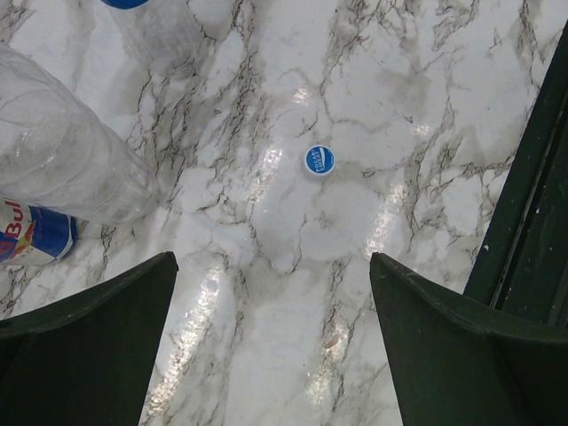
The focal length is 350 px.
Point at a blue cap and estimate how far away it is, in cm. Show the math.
Location: (318, 160)
Edge pixels: (308, 149), (330, 171)
Apparent size = sqrt((330 - 308)**2 + (171 - 149)**2) = 31 px
Real size ~ 2.7 cm
Distance from the camera = focal length * real size / apparent size = 350 * 2.7 / 31 = 30.5 cm
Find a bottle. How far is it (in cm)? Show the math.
Location: (66, 164)
Edge pixels: (11, 197), (90, 109)
Apparent size = sqrt((90 - 11)**2 + (197 - 109)**2) = 118 px
Real size ~ 5.9 cm
Distance from the camera = focal length * real size / apparent size = 350 * 5.9 / 118 = 17.5 cm
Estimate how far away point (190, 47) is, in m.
0.326
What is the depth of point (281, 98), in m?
0.328
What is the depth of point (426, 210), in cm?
32.0
